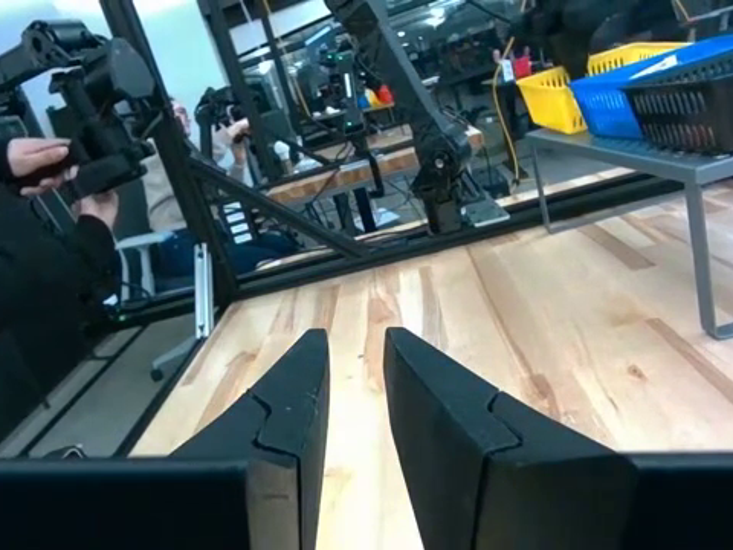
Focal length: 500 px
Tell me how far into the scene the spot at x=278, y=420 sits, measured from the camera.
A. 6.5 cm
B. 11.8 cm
A
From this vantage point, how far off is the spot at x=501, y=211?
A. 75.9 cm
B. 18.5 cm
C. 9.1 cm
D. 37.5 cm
A
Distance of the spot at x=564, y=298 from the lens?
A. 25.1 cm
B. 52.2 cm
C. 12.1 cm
B
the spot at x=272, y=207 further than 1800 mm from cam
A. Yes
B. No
B
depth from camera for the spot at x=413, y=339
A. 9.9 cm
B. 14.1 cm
A
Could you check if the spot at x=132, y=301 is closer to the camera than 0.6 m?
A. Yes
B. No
B
